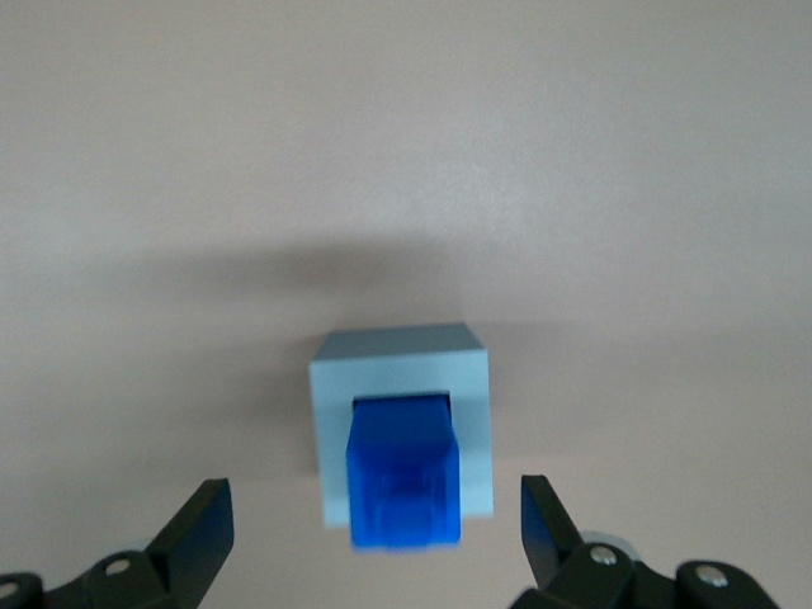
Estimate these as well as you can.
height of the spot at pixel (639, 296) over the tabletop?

0.0 in

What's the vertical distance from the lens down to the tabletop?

12.8 in

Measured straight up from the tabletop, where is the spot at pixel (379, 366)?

2.9 in

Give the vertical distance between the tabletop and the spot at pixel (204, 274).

0.0 in

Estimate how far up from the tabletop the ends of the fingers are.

7.0 in

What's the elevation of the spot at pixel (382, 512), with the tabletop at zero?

5.6 in

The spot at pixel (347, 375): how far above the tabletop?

2.9 in

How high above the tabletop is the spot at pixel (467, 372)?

2.9 in

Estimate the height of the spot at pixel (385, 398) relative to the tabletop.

2.9 in

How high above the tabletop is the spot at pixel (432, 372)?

2.9 in

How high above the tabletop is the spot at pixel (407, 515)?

5.6 in

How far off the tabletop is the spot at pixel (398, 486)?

5.6 in

